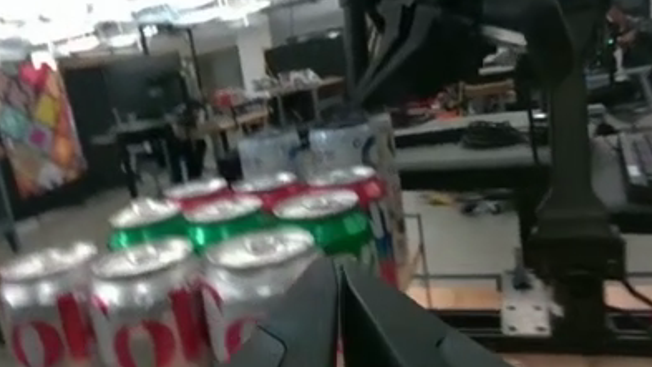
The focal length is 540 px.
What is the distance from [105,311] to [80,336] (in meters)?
0.036

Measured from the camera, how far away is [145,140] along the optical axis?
3.992 m

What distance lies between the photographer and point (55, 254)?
0.309 meters

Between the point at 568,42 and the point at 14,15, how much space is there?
5.297 m

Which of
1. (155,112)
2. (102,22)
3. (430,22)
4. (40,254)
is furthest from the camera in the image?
(102,22)

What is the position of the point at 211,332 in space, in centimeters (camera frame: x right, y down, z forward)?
(-5.6, 7.3, 25.9)

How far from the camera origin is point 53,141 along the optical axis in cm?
512.4

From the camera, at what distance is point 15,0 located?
4512mm

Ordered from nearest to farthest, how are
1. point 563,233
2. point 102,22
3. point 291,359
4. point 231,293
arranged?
point 291,359 < point 231,293 < point 563,233 < point 102,22

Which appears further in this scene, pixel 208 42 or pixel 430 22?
pixel 208 42

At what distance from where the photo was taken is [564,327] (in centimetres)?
61.4

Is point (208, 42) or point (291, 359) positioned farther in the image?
point (208, 42)

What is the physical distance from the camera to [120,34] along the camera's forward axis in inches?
188.07

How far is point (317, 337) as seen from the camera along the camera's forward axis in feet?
0.233

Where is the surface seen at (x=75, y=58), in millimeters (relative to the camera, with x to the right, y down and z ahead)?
(-2281, -1131, 4732)

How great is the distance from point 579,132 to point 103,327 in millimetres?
514

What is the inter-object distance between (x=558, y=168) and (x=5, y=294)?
0.534m

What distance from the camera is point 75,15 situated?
465.7 centimetres

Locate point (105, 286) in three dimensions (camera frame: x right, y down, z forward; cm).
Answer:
(-11.2, 5.2, 26.4)

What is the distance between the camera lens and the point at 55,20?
15.165 ft

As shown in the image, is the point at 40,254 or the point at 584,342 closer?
the point at 40,254

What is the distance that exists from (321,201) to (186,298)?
0.111 m

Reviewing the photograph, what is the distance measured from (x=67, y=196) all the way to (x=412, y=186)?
509.4 centimetres
